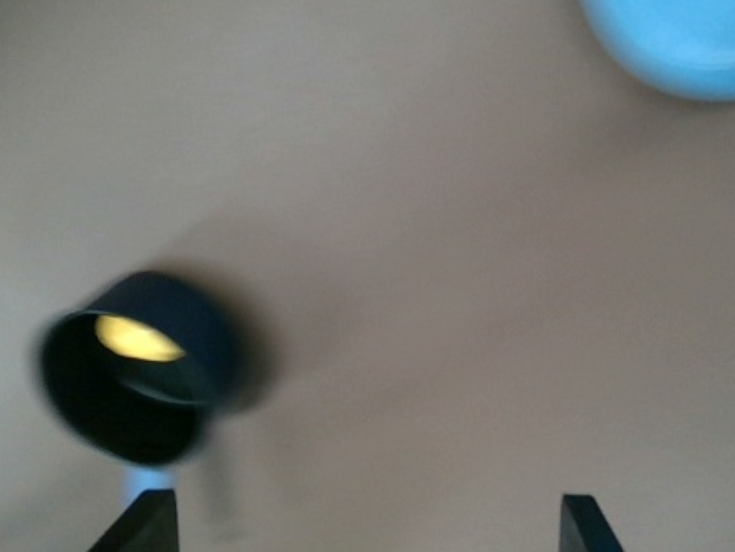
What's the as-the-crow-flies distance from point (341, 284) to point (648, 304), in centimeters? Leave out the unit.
25.4
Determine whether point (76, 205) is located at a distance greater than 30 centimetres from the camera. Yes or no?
Yes
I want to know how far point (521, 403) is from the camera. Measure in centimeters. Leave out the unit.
57.1
